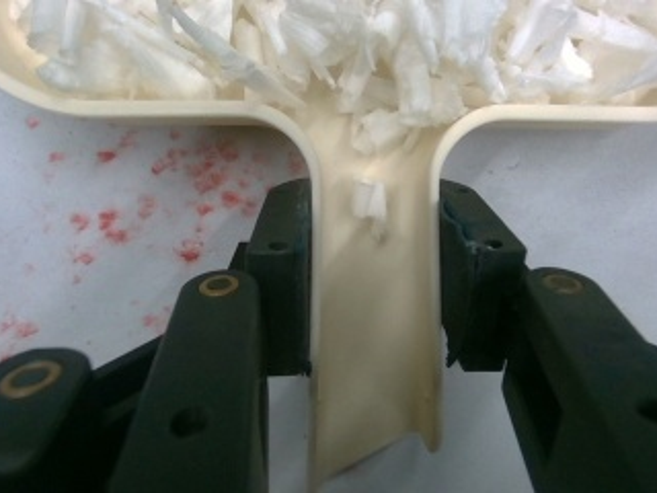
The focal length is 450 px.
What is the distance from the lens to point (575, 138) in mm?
107

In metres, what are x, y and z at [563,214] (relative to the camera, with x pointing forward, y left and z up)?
(0.108, -0.058, 0.008)

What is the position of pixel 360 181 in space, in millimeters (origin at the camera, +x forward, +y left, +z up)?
(93, -7, 14)

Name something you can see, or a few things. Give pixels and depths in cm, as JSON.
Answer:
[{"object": "shreds", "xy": [372, 52], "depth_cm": 8.6}]

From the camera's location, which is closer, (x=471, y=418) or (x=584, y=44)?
(x=584, y=44)

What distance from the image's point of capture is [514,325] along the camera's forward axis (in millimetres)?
71

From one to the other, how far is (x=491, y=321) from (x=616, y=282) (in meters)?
0.057

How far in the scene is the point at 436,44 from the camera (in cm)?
8.4

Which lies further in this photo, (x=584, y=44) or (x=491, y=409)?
(x=491, y=409)

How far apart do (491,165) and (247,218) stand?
0.201 ft

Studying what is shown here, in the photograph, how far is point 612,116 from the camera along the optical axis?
82 millimetres

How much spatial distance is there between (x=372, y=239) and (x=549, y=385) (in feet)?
0.152

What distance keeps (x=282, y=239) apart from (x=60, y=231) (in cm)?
6.7

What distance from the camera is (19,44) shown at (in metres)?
0.092

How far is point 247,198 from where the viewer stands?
0.358 feet

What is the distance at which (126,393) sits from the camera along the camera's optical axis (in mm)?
64

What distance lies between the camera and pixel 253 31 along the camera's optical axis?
88mm
